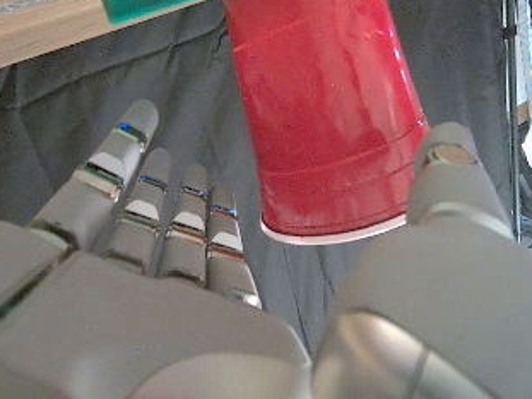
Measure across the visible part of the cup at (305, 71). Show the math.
True size: about 7.1 cm
Edge pixels: (238, 84), (403, 54)
Size in the image = sqrt((403 - 238)^2 + (84 - 54)^2) = 168 px
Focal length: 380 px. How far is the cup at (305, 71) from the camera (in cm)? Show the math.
Distance from the camera = focal length * true size / size in the image = 380 * 7.1 / 168 = 16.1 cm
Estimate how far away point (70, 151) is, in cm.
65.0
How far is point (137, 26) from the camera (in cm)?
66.2
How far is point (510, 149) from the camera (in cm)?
109.4
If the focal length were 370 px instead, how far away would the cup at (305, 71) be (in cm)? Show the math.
Distance from the camera = focal length * true size / size in the image = 370 * 7.1 / 168 = 15.6 cm
